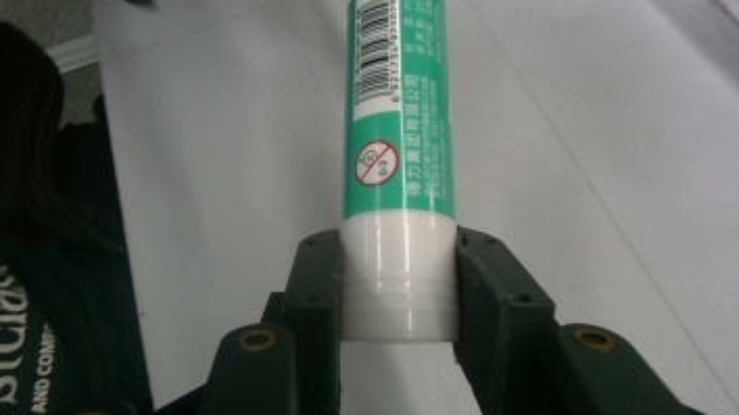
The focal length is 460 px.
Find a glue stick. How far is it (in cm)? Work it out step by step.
Pixel: (397, 226)
Opposite edges: (345, 166), (451, 166)
Size in the image = 451 − 345 = 106 px
Real size ≈ 2.2 cm
Distance from the camera = focal length × real size ÷ size in the image = 460 × 2.2 ÷ 106 = 9.5 cm
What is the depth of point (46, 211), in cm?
24.4
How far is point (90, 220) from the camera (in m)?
0.24
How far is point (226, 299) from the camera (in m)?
0.19
